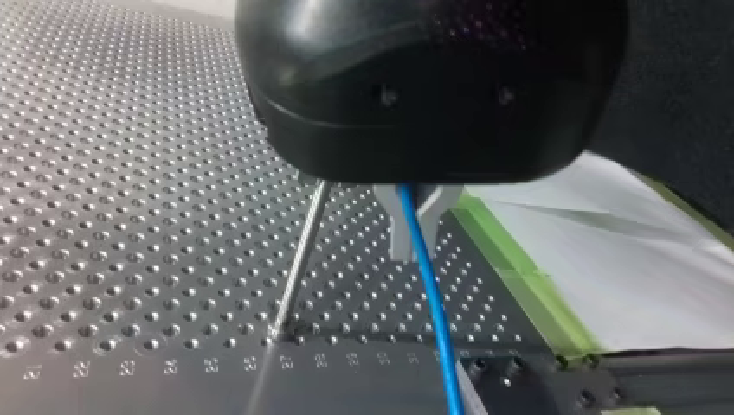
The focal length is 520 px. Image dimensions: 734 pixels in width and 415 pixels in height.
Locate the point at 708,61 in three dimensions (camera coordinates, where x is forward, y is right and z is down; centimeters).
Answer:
(72.4, 46.2, -22.4)

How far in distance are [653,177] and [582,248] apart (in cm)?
37.1

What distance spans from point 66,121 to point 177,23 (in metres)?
0.35

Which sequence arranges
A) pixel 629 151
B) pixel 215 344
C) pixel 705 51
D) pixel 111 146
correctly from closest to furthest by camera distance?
pixel 215 344 < pixel 111 146 < pixel 705 51 < pixel 629 151

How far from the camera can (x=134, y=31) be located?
0.64m

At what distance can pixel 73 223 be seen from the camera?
1.085 feet

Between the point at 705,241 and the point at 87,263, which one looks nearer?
the point at 87,263

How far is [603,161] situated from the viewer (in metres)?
0.83

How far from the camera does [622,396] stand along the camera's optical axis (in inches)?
13.88

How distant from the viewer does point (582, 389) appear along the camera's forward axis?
0.35 meters

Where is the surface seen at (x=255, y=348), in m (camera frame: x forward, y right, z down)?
(0.293, -0.065, 0.069)

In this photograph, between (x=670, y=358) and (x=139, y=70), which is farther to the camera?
(x=139, y=70)

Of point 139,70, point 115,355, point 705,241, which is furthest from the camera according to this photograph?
point 705,241

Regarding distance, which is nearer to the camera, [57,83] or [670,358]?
[670,358]

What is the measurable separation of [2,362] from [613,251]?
1.730 feet

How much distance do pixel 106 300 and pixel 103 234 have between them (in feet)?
0.20

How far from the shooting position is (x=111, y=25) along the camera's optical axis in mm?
634

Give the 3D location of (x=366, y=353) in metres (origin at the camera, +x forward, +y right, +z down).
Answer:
(0.316, -0.004, 0.078)

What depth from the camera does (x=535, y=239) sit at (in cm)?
51.5

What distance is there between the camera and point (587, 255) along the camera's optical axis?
525 millimetres

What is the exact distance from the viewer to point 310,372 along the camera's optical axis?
29.1 cm

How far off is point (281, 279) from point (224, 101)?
282mm

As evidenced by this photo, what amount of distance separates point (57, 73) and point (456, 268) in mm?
406
